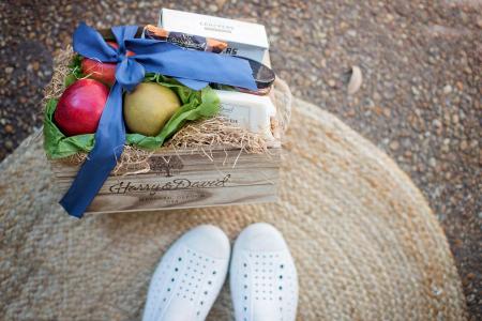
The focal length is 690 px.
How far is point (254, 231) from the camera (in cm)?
113.3
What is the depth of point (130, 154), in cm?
87.9
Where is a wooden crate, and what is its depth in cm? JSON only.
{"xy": [186, 180], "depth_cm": 95.0}
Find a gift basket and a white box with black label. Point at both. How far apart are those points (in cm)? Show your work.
Gift basket: at (166, 117), depth ≈ 87.8 cm
White box with black label: at (220, 31), depth ≈ 94.1 cm
Gap in the image plane ≈ 13.7 cm
Depth gap = 94.1 - 87.8 = 6.3 cm
Distance = √(gap in the image plane² + depth gap²) = √(13.7² + 6.3²) = 15.1 cm
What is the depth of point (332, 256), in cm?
116.4
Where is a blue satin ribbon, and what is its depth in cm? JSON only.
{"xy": [126, 80], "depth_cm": 86.0}
